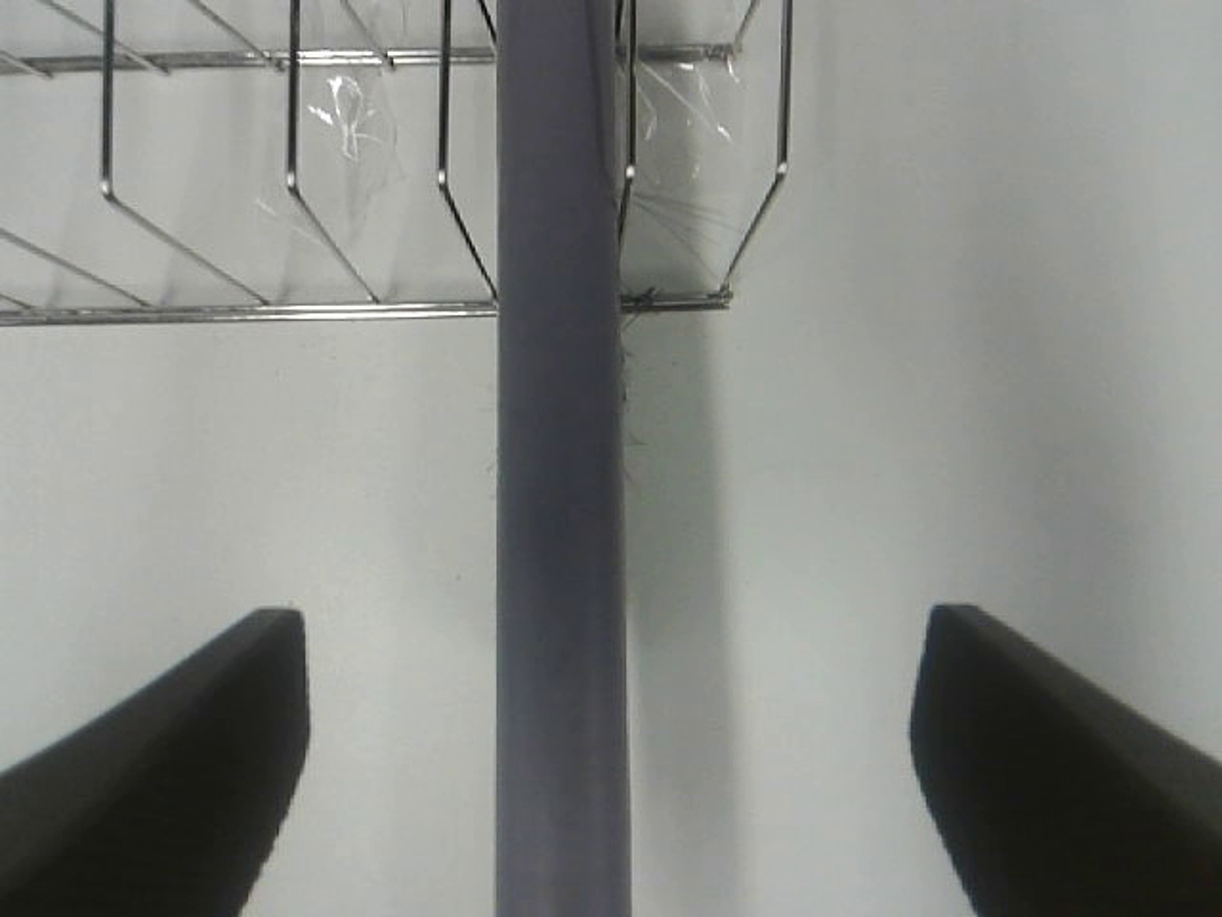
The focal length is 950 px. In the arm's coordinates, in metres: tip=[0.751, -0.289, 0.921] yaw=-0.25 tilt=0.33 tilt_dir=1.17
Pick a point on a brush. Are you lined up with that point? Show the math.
Brush: at (560, 574)
Where the gripper would land: (582, 555)
Error right in the image ≈ -0.005 m
Error up in the image ≈ -0.004 m
Image right, in the arm's axes = (cos(yaw), sin(yaw)) = (cos(-0.25), sin(-0.25)) = (0.969, -0.247)
Image up, in the arm's axes = (-sin(yaw), cos(yaw)) = (0.247, 0.969)
Move = error right · image right + error up · image up = -0.005 · (0.969, -0.247) + (-0.004) · (0.247, 0.969) = (-0.006, -0.003) m
Goal = tip + move = (0.751, -0.289) + (-0.006, -0.003) = (0.745, -0.292) m
Length of the move = √((-0.006)² + (-0.003)²) = 0.007 m
Lined up (within 0.02 m)? 0.007 < 0.02, so yes
